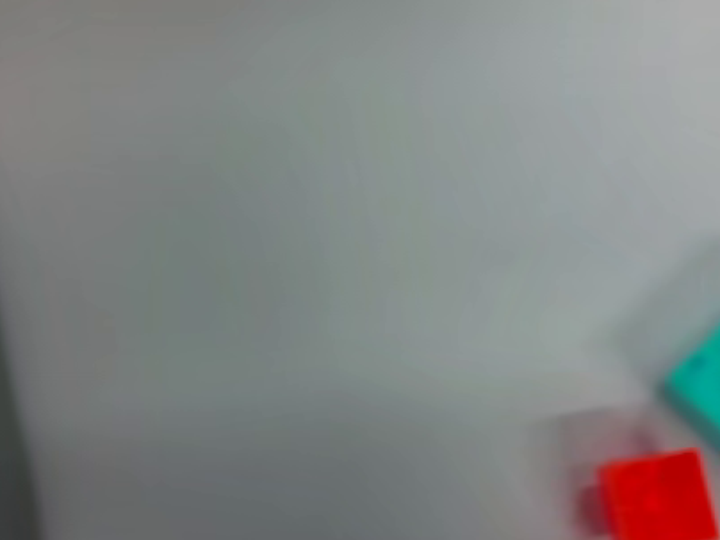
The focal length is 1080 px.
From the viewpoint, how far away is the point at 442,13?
0.21 metres

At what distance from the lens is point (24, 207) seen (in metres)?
0.21

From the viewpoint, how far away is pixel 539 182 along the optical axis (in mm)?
205

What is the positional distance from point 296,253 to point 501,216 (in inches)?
1.53

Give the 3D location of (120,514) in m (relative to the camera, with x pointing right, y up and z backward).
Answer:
(-0.043, -0.044, -0.193)

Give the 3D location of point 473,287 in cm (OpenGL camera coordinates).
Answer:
(2.1, -0.3, -20.1)

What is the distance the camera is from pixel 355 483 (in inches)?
7.62

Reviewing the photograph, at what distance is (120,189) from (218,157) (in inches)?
0.77

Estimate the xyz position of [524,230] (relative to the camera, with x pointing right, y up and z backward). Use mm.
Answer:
(31, 7, -203)

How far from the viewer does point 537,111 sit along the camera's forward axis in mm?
209

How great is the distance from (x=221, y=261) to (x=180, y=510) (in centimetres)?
4.7

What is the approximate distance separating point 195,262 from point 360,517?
56mm

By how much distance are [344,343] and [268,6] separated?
6.9 cm

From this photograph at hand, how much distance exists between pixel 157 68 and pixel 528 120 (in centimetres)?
7.2

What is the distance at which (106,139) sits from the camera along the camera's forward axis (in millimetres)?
209

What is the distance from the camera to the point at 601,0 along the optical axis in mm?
213

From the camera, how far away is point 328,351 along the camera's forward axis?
19.9 cm

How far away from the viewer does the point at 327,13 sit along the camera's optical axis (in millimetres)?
214
